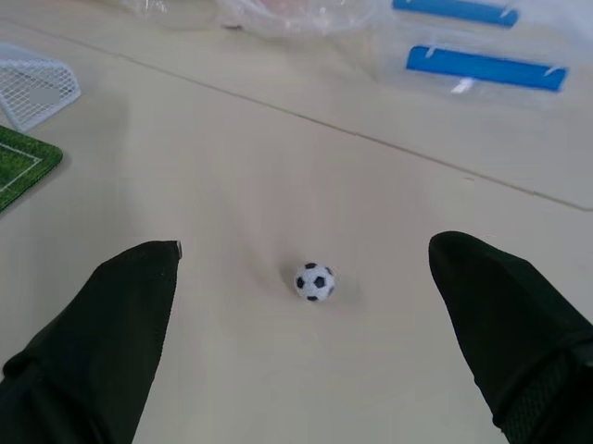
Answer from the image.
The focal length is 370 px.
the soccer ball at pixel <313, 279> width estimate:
2.2 centimetres
